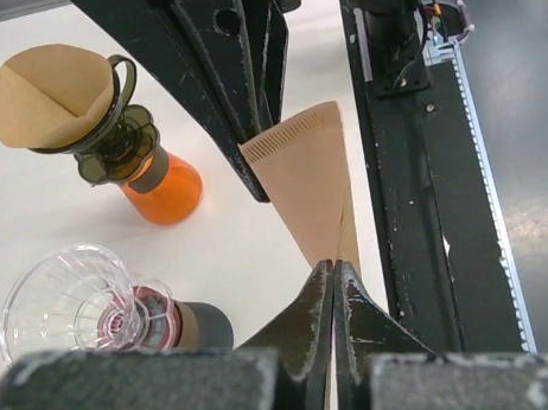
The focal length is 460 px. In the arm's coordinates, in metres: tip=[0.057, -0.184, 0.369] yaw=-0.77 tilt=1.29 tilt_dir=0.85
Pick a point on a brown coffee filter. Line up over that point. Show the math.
Brown coffee filter: pixel (52, 91)
Spot straight below the gripper: (398, 370)
Error right in the picture ≈ -0.302 m
Error up in the picture ≈ 0.238 m
Picture right, in the arm's axes = (cos(yaw), sin(yaw)) = (cos(-0.77), sin(-0.77)) = (0.718, -0.696)
Picture up, in the arm's axes = (-sin(yaw), cos(yaw)) = (0.696, 0.718)
Move = error right × picture right + error up × picture up = -0.302 × (0.718, -0.696) + 0.238 × (0.696, 0.718) = (-0.051, 0.381) m
New position = tip + move = (0.057, -0.184) + (-0.051, 0.381) = (0.006, 0.197) m
Distance to move = √((-0.051)² + 0.381²) = 0.384 m
Lined up before the move (within 0.02 m)? 0.384 ≥ 0.02, so no
